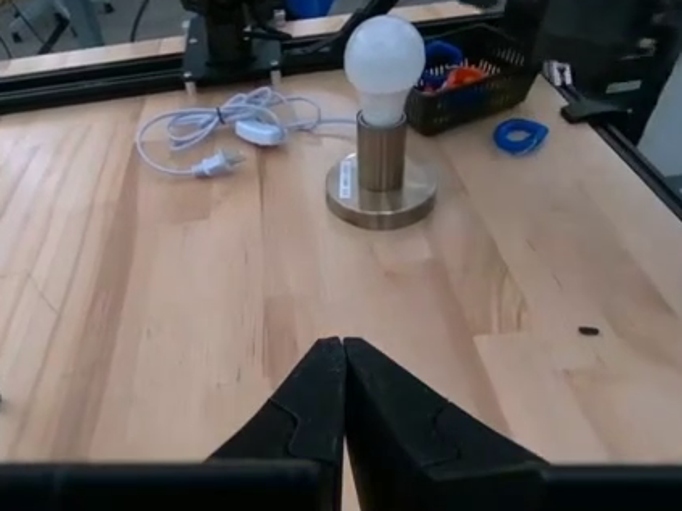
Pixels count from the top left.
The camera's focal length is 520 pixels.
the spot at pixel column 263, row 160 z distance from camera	531 mm.
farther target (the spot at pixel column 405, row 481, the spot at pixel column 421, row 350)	The spot at pixel column 421, row 350.
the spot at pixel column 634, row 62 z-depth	715 mm.
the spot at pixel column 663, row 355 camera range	347 mm.
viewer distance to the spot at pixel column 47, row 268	428 mm.
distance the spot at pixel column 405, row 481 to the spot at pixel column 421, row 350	297 mm.
